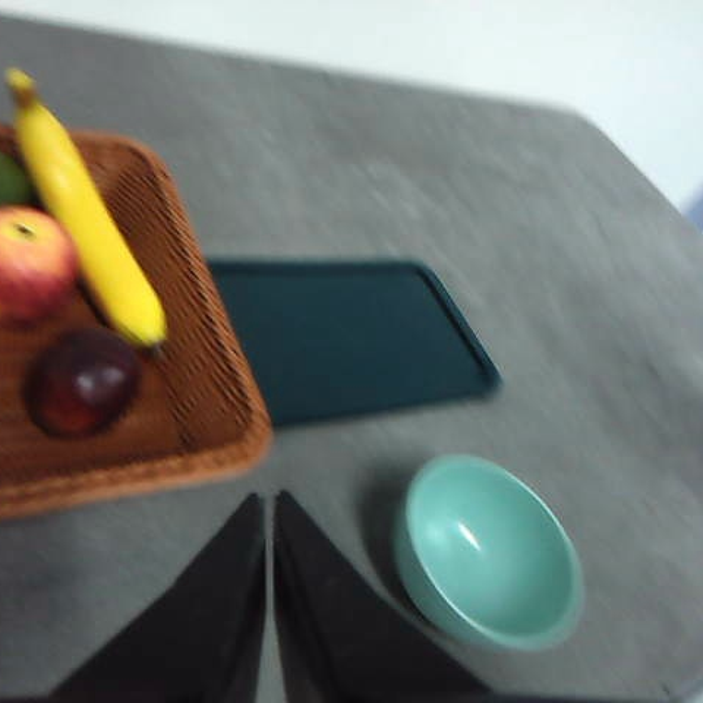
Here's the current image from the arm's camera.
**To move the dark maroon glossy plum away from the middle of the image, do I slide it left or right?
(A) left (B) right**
A

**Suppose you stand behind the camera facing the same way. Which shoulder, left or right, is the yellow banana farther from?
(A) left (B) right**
B

